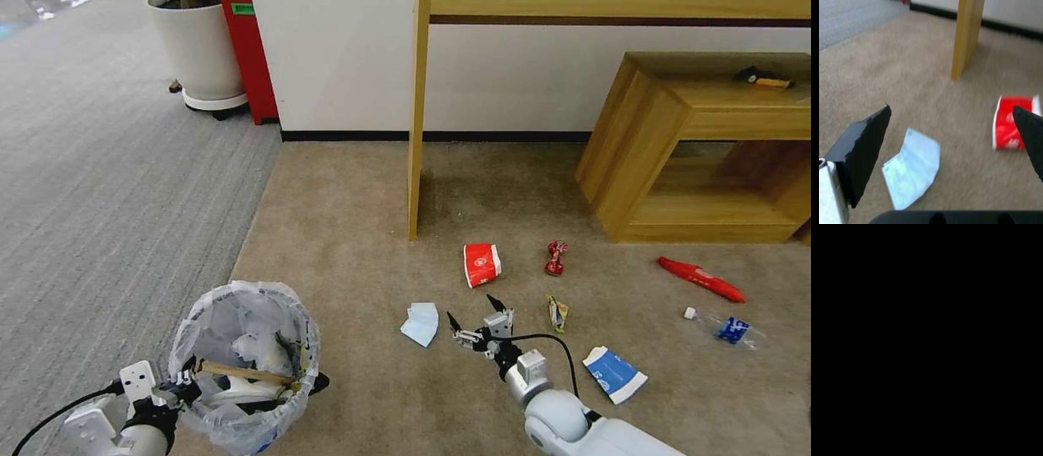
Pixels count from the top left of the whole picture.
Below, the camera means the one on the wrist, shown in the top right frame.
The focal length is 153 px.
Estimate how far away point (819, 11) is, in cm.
83.5
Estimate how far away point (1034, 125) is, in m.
0.099
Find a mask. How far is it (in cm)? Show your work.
Location: (911, 171)
Edges: (890, 159), (930, 185)
Span in the image = sqrt((930 - 890)**2 + (185 - 159)**2) = 48 px
Actual span ~ 8.9 cm
Depth = focal length * actual span / span in the image = 153 * 8.9 / 48 = 28.4 cm
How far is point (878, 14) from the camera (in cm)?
90.7
